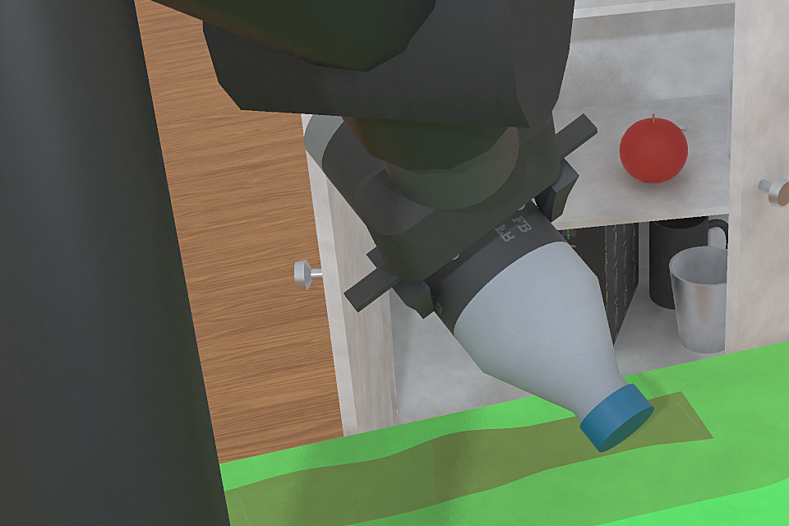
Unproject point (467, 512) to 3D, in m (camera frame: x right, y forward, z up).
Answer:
(0.033, 0.698, -0.115)

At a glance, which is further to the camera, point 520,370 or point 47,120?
point 520,370

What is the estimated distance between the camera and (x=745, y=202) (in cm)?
141.3

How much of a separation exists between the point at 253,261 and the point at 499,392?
0.890 meters

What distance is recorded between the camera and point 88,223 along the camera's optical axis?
283 mm

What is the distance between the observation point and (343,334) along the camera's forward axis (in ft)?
4.428

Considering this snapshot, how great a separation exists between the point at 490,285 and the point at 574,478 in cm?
12.1

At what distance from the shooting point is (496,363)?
0.652 metres

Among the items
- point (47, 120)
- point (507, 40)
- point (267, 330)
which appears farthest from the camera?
point (267, 330)

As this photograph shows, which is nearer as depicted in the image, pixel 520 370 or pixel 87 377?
pixel 87 377

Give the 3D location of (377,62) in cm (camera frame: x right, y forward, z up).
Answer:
(-0.5, 41.9, 5.5)

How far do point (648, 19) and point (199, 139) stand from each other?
54.42 inches

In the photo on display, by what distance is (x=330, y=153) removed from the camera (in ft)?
2.266

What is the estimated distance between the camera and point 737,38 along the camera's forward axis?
4.371 feet

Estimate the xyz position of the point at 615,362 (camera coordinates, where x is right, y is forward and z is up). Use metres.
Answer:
(0.095, 0.652, -0.043)

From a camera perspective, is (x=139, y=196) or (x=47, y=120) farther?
(x=139, y=196)

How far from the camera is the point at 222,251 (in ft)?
8.568

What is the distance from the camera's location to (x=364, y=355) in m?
1.485

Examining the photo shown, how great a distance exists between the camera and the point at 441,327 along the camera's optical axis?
6.241 feet

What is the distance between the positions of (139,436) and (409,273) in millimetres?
300

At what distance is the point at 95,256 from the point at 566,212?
1.374 meters

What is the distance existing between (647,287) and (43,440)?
1687mm

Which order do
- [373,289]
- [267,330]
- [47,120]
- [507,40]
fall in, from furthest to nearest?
[267,330], [373,289], [507,40], [47,120]
